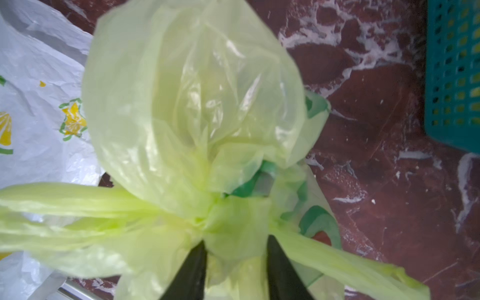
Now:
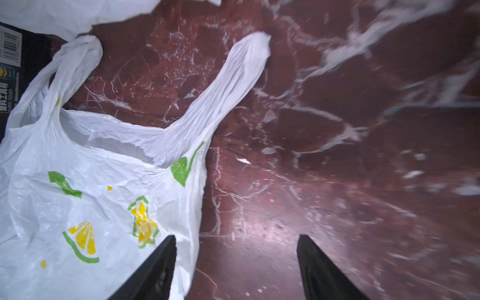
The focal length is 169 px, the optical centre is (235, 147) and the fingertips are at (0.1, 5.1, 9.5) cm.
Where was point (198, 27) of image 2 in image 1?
out of view
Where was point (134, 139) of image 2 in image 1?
[82, 46]
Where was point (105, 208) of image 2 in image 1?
[32, 105]
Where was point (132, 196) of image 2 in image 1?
[66, 97]
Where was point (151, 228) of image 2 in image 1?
[80, 126]
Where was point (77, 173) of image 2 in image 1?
[5, 58]
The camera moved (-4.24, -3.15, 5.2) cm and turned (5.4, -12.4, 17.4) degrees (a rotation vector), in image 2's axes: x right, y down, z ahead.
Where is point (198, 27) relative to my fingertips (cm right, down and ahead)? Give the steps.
Match in image 1: out of view, so can't triangulate
Estimated depth ~ 18.6 cm
Right of the camera ~ -4.1 cm
Down from the camera ~ -12.4 cm
From the fingertips = (right, down, depth) - fingertips = (-4.1, -12.4, 18.6) - (0.1, 5.1, 9.5) = (-4.2, -17.5, 9.1) cm
Would the fingertips close on that exact spot? no
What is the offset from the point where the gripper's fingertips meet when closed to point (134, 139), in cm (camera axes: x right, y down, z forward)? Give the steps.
Match in image 1: (82, 46)
Lens distortion: small, but non-square pixels can throw off triangulation
Estimated depth ~ 20.6 cm
Right of the camera = (x - centre x) * depth / focal length = (134 - 235) * 20.6 / 169 = -12.3 cm
Down from the camera = (y - centre y) * depth / focal length = (139 - 147) * 20.6 / 169 = -1.0 cm
From the fingertips = (right, down, depth) - fingertips = (-12.3, -1.0, 20.6) - (0.1, 5.1, 9.5) = (-12.4, -6.1, 11.1) cm
Would the fingertips close on that exact spot? no
